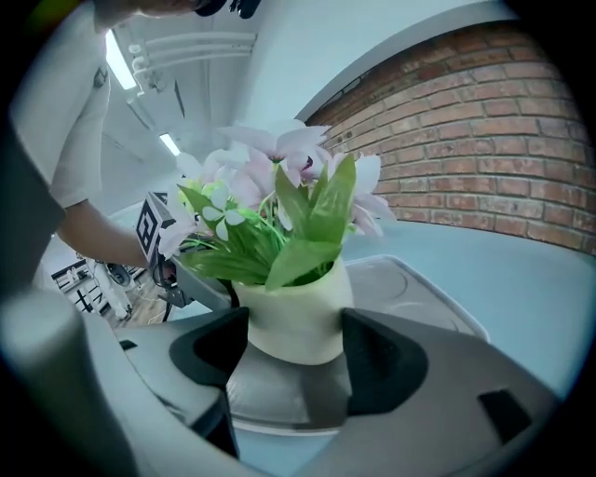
Give me the range from the camera to the spot at pixel [308, 301]. Roughly is fine. Don't use digits.
Seven centimetres
What's the front-to-back distance from the spot at pixel [413, 234] to the spot at pixel [317, 107], relative to the camera? Roughly is fine. Don't use digits.
Twenty-six centimetres
please estimate depth for the spot at pixel [296, 267]
Roughly is fine. Don't use digits.
Seven centimetres
i need the depth for the spot at pixel [264, 344]
Roughly is fine. Don't use digits.
Nine centimetres
Estimate the camera's range to the spot at pixel [302, 223]. Roughly is fine. Don't use digits.
Eight centimetres
Please report the distance between the lens and the spot at pixel [290, 347]. Roughly is fine. Don't use digits.
Eight centimetres
